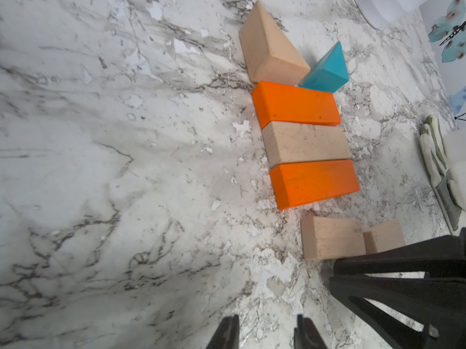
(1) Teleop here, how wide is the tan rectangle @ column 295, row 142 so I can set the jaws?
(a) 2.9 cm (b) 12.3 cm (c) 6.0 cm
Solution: a
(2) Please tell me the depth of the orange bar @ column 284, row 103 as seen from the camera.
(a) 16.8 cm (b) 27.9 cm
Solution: a
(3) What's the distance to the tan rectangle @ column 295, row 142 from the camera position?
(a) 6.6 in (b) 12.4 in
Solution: a
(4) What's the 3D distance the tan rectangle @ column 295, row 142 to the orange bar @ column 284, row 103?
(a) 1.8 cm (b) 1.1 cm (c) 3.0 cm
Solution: c
